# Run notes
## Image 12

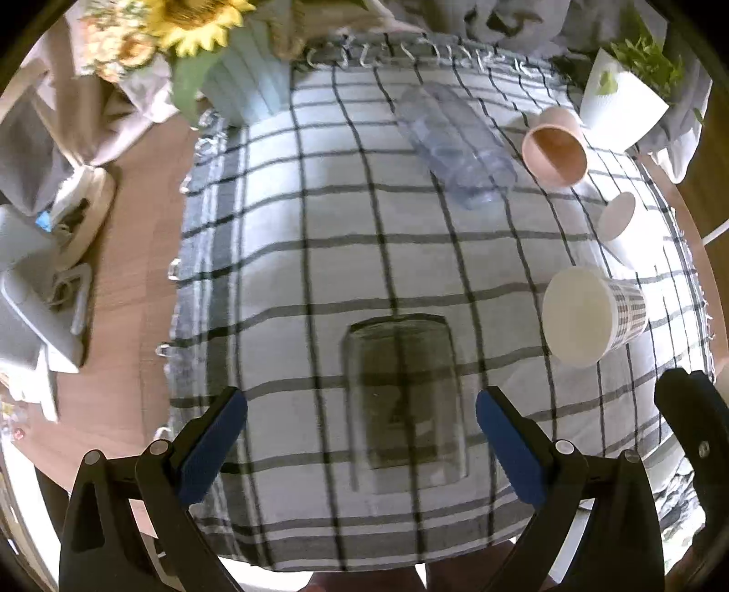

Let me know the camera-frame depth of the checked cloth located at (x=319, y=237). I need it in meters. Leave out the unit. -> 0.216
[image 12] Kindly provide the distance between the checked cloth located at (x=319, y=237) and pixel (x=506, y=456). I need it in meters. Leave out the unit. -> 0.195
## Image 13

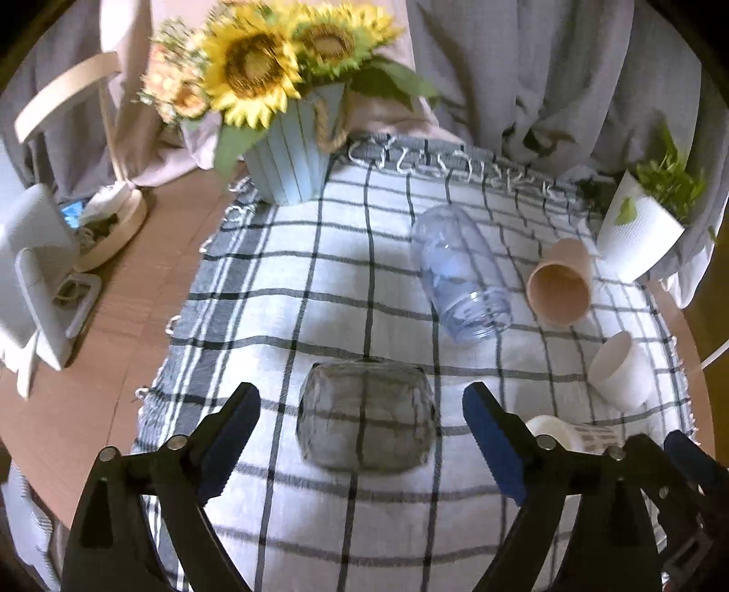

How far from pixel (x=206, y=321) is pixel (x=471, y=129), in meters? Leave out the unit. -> 0.491
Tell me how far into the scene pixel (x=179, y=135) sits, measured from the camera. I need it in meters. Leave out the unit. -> 0.385
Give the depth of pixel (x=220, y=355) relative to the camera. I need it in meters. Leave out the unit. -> 0.216
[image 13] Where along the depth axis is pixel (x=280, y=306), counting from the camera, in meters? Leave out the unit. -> 0.247
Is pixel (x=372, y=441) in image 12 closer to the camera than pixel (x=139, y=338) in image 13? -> yes
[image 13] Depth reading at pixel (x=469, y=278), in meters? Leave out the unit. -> 0.207
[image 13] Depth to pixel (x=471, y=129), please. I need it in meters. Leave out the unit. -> 0.387
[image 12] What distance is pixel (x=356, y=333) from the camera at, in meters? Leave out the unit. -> 0.196
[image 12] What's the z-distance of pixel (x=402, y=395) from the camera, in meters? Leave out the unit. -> 0.183
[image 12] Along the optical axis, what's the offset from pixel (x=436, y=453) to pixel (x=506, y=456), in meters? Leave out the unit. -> -0.095
